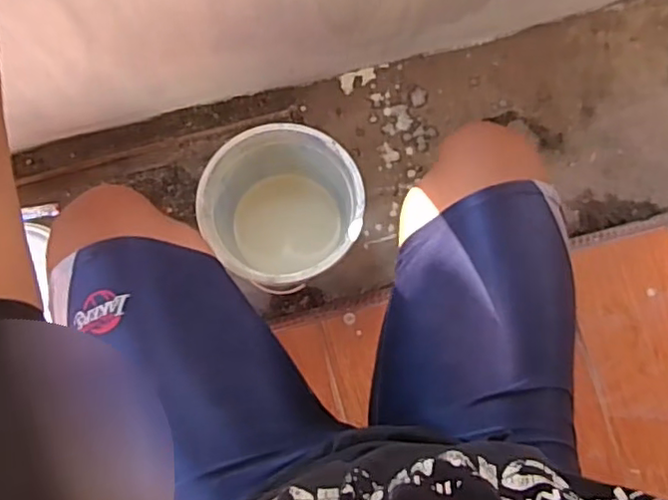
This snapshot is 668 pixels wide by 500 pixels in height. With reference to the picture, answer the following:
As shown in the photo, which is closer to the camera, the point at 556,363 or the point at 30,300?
the point at 30,300

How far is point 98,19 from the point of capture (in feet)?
2.43

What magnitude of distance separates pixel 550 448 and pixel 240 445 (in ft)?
1.00

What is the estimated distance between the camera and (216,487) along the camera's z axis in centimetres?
57.6

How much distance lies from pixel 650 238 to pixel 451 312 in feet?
1.78

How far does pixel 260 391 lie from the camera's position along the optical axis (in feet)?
2.17

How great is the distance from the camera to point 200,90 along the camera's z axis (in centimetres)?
100.8

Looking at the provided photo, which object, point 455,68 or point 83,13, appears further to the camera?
point 455,68

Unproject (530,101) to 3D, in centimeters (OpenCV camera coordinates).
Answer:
(34.0, -25.8, 108.6)

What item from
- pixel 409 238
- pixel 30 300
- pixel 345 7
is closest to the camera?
pixel 30 300

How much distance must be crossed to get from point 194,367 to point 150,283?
9.6cm

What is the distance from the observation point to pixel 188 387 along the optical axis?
0.61 m

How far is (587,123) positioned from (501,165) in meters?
0.50

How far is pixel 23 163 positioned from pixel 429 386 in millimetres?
773

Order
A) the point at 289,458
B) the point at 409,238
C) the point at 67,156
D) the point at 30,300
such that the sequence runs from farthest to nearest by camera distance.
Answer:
the point at 67,156
the point at 409,238
the point at 289,458
the point at 30,300

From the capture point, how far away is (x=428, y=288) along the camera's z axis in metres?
0.65

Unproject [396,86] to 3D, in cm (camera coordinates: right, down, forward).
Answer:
(10.8, -28.5, 109.3)

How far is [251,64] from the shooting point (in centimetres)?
96.6

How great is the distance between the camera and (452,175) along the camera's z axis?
693 mm

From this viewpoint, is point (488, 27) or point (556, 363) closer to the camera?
point (556, 363)

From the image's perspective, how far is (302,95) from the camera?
3.542 ft

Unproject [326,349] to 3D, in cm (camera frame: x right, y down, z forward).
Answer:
(-1.2, 15.4, 97.6)

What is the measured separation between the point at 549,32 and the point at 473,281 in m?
0.67
